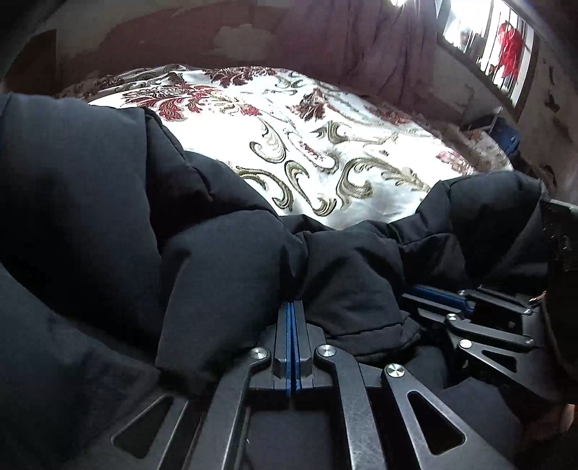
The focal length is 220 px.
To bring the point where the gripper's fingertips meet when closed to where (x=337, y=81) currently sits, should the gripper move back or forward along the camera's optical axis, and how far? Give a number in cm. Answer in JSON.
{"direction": "forward", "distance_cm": 51.6}

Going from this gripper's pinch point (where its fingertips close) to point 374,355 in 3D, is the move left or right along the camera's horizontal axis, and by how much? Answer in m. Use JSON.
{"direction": "right", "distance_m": 0.048}

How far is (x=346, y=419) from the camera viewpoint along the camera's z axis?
4.6 centimetres

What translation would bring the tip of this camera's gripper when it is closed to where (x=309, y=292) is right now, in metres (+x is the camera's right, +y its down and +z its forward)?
(0.013, -0.013, -0.013)

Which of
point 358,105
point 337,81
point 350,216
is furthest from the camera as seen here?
point 337,81

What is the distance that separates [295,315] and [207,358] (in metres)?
0.05

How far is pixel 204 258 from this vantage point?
0.280ft

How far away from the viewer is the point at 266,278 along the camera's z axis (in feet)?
0.32

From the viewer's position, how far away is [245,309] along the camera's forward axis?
0.09 m

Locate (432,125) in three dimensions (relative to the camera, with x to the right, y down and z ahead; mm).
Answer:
(648, -546, 709)

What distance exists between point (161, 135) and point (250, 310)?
4.15 inches

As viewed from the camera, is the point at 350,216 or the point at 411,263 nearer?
the point at 411,263

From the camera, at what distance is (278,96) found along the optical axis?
1.245 feet

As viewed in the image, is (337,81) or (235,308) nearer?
(235,308)

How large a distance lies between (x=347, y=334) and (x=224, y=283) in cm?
6.7

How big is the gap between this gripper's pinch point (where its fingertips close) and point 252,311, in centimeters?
4.6

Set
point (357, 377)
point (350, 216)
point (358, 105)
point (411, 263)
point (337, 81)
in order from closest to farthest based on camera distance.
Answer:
point (357, 377) → point (411, 263) → point (350, 216) → point (358, 105) → point (337, 81)

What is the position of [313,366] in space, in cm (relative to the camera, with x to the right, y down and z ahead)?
(1.1, 4.2, 7.5)

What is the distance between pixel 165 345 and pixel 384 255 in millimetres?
123

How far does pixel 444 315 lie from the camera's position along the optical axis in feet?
0.36

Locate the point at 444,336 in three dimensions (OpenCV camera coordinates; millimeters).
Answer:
(94, 50, 100)

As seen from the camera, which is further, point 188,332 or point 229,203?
point 229,203

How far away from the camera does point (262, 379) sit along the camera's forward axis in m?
0.07

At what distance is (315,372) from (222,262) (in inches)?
2.17

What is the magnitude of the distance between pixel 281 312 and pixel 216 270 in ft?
0.12

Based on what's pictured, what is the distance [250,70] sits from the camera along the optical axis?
0.44 meters

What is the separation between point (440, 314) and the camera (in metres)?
0.11
